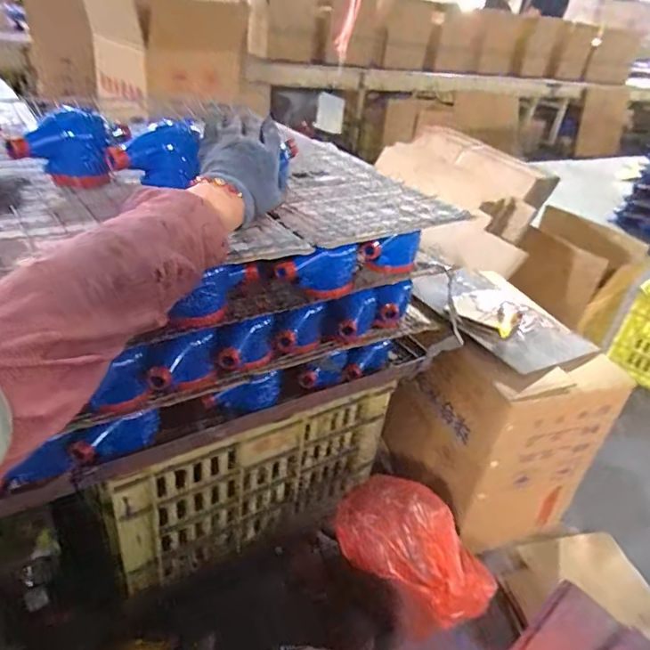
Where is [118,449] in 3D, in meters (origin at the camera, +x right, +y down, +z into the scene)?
(-0.256, 0.154, 0.629)

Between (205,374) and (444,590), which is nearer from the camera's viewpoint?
(205,374)

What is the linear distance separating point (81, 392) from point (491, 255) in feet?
4.766

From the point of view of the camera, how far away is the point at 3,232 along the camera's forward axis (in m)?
0.525

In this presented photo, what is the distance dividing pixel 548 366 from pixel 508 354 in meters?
0.079

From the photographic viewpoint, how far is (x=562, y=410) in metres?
0.943

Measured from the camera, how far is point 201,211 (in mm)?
444

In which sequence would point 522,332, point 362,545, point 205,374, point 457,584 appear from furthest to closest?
point 522,332 → point 362,545 → point 457,584 → point 205,374

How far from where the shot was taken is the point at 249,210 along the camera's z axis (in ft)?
1.763

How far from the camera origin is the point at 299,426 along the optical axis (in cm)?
83.6

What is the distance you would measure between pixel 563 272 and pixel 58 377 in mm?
1757

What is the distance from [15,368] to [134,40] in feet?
7.187

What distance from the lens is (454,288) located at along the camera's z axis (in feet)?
3.874

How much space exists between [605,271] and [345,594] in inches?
52.16

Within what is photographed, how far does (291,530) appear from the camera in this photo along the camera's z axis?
103.1 cm

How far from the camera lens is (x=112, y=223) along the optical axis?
1.308ft

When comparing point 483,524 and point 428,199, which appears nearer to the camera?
point 428,199

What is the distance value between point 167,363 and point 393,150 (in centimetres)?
222.4

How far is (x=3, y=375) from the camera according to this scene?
0.283 meters

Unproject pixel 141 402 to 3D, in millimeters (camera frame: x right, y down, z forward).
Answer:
(-221, 93, 607)

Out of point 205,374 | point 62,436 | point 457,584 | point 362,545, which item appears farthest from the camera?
point 362,545

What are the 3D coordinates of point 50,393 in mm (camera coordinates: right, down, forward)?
(-169, 42, 312)

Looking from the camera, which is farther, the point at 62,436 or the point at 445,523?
the point at 445,523
